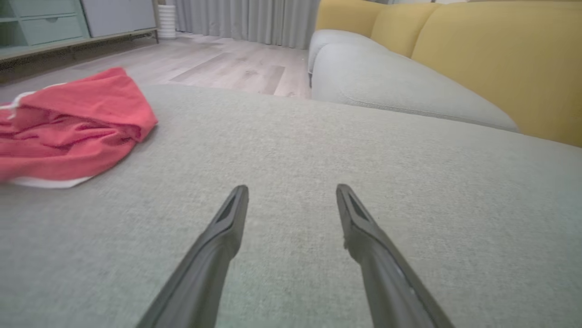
1. Is it pixel 174,21 or the yellow backrest at 491,54 that's farther from the camera?
pixel 174,21
2. Which is farther away in this picture, pixel 308,13 or pixel 157,283?
pixel 308,13
3. Let me know the depth of pixel 92,107. In mm, please. Roughly is fine. Just the number.
207
4. I want to know how far pixel 297,22 is from the camera. In mm, please. Roughly is fine. Just the number.
3121
